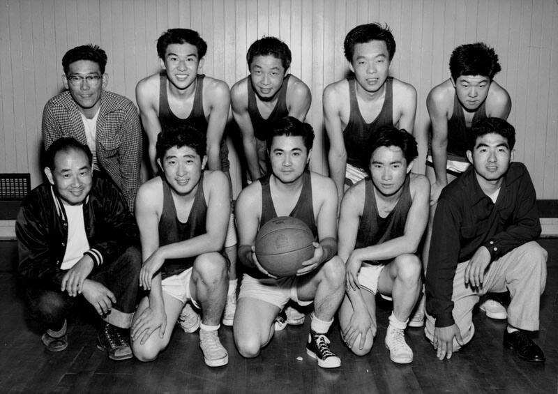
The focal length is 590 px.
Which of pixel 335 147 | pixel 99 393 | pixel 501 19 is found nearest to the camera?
pixel 99 393

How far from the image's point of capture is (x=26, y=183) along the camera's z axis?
6234 millimetres

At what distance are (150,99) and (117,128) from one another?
1.03ft

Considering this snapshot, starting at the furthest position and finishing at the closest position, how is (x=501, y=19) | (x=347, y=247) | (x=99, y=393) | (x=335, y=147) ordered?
(x=501, y=19) > (x=335, y=147) > (x=347, y=247) > (x=99, y=393)

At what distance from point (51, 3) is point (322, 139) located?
10.2 ft

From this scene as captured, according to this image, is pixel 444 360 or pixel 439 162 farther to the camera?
pixel 439 162

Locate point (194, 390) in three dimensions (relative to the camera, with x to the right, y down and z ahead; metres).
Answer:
(-0.42, 0.97, 2.95)

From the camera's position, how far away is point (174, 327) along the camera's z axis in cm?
359

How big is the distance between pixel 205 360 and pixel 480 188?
1873 mm

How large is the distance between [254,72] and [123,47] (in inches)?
98.2

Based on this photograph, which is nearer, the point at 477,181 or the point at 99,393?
the point at 99,393

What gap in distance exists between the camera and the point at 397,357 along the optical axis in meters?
3.26

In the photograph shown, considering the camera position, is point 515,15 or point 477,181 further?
point 515,15

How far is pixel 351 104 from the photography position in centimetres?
408

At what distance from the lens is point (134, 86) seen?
614 centimetres

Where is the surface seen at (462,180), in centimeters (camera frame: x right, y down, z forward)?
(109, -9, 347)

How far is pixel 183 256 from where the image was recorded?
131 inches

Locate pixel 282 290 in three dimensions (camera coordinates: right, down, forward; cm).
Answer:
(2, 56, 350)

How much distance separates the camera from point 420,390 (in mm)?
2939

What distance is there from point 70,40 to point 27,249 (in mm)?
3325

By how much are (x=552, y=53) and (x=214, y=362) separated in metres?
4.94

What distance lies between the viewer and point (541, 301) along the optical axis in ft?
14.0

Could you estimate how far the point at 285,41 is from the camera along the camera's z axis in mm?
6074
